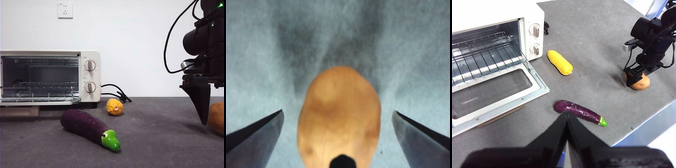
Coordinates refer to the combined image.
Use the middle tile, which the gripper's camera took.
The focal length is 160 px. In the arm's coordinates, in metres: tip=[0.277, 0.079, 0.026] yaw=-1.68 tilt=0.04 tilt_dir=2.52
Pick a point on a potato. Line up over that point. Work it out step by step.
Potato: at (339, 117)
Spot straight below the gripper: (340, 113)
Gap right in the picture ≈ 0.000 m
Gap up in the picture ≈ 0.022 m, ignoring height (the point only appears below the landing spot because of the viewpoint)
Picture right, in the arm's axes = (cos(yaw), sin(yaw)) = (cos(-1.68), sin(-1.68)) = (-0.109, -0.994)
Picture up, in the arm's axes = (-sin(yaw), cos(yaw)) = (0.994, -0.109)
Move = gap right · picture right + gap up · picture up = 0.000 · (-0.109, -0.994) + 0.022 · (0.994, -0.109) = (0.022, -0.002) m
New position = tip + move = (0.277, 0.079) + (0.022, -0.002) = (0.299, 0.077) m
Distance to move = √(0.022² + (-0.002)²) = 0.022 m
Lined up already (within 0.02 m)? 0.022 ≥ 0.02, so no
